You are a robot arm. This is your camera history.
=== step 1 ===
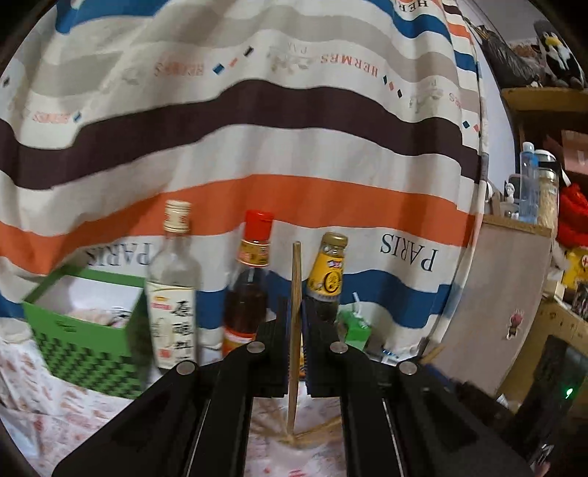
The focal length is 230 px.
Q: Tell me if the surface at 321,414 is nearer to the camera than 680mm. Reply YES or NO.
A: YES
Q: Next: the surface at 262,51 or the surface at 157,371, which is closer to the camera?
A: The surface at 262,51
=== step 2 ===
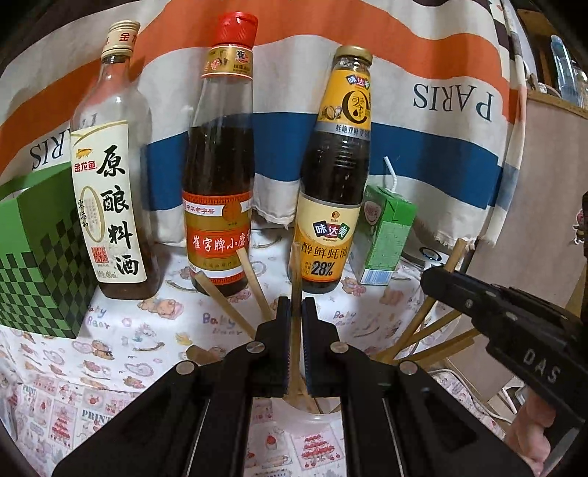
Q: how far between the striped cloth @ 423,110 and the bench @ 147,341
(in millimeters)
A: 400mm
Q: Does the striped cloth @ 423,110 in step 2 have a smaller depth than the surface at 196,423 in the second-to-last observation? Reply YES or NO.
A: NO
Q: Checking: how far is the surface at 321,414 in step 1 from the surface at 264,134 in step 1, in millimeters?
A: 461mm
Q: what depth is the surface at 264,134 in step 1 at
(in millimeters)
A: 260mm
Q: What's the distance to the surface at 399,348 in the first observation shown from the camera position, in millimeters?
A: 313mm
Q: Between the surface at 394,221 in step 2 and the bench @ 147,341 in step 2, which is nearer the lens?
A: The bench @ 147,341 in step 2
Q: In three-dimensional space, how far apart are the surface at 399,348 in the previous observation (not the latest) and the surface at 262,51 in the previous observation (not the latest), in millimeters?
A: 477mm
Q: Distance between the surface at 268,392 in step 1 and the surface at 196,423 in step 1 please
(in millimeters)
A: 28mm
